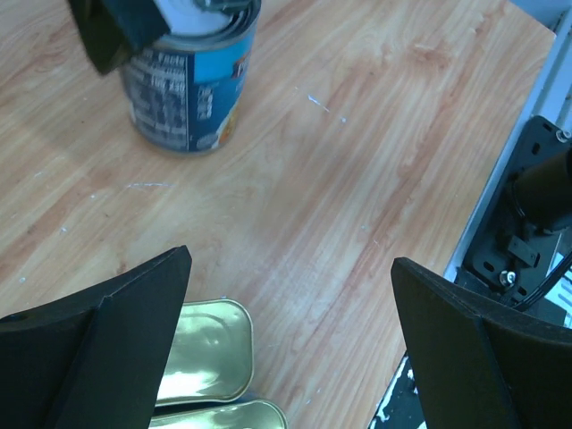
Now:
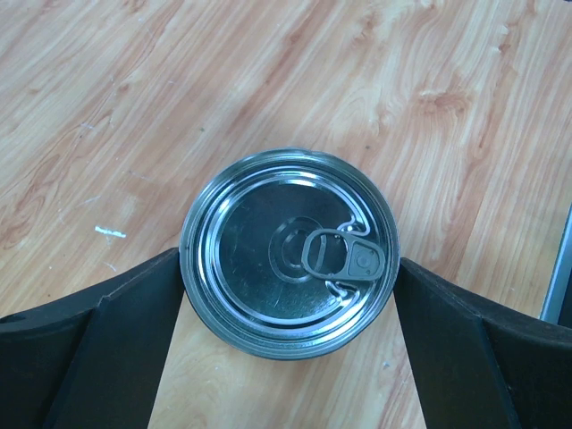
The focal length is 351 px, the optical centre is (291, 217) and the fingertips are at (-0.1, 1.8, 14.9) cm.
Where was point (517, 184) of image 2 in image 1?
[471, 128]
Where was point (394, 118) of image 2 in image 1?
[394, 57]
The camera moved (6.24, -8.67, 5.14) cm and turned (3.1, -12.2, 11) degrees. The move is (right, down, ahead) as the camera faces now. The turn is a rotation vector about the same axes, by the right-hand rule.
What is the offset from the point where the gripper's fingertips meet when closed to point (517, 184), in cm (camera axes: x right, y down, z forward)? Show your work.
Same point in image 1: (471, 128)
Lens distortion: small
Corrected for the turn = (471, 128) rotated by (-3.1, 12.2, -11) degrees = (552, 93)
Shift in y = 93 − 184 = -91 px
Pixels from centre = 93 − 217 = -124 px
Depth = (focal length × move down − pixels from centre × move ahead) / shift = (351 × (-8.67) − (-124) × 5.14) / (-91) = (-3043.17 − (-637.36)) / (-91) = -2405.81 / (-91) = 26.4 cm
Right of the camera ≈ 17.3 cm
Down from the camera ≈ -2.5 cm
Offset = (right, down, depth) − fingertips = (17.3, -2.5, 26.4) − (-0.1, 1.8, 14.9) = (17.4, -4.3, 11.5) cm
If I closed now, would that point be between the fingertips? no
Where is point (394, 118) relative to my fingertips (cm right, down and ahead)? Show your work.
Same point in image 1: (394, 57)
Lens distortion: small
Corrected for the turn = (394, 57) rotated by (-3.1, 12.2, -11) degrees = (444, 43)
Shift in y = 43 − 118 = -75 px
Pixels from centre = 43 − 217 = -174 px
Depth = (focal length × move down − pixels from centre × move ahead) / shift = (351 × (-8.67) − (-174) × 5.14) / (-75) = (-3043.17 − (-894.36)) / (-75) = -2148.81 / (-75) = 28.7 cm
Right of the camera = (x − centre x) × depth / focal length = (394 − 291) × 28.7 / 351 = 8.4 cm
Down from the camera = (y − centre y) × depth / focal length = (118 − 217) × 28.7 / 351 = -8.1 cm
Offset = (right, down, depth) − fingertips = (8.4, -8.1, 28.7) − (-0.1, 1.8, 14.9) = (8.5, -9.9, 13.8) cm
If I closed now, would that point be between the fingertips? no
